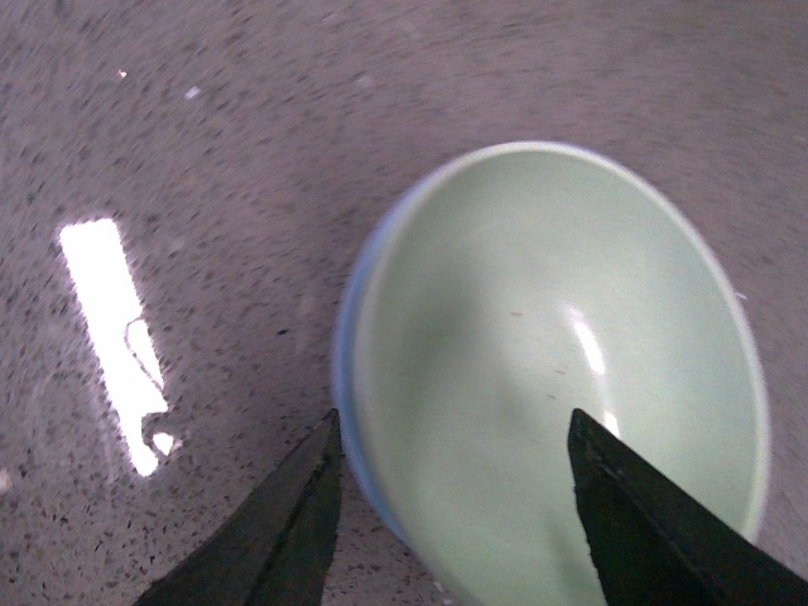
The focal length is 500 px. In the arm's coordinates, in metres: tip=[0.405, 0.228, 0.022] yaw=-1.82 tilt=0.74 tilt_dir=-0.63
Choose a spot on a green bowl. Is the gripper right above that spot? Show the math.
Green bowl: pixel (534, 284)
Spot straight below the gripper: (341, 402)
Error right in the picture: about 0.072 m
Error up in the picture: about 0.047 m
Picture right, in the arm's axes = (cos(yaw), sin(yaw)) = (cos(-1.82), sin(-1.82)) = (-0.247, -0.969)
Picture up, in the arm's axes = (-sin(yaw), cos(yaw)) = (0.969, -0.247)
Move = error right * picture right + error up * picture up = 0.072 * (-0.247, -0.969) + 0.047 * (0.969, -0.247) = (0.028, -0.081) m
New position = tip + move = (0.405, 0.228) + (0.028, -0.081) = (0.433, 0.147) m
Distance to move = sqrt(0.028^2 + (-0.081)^2) = 0.086 m
Lined up (within 0.02 m)? 0.086 >= 0.02, so no
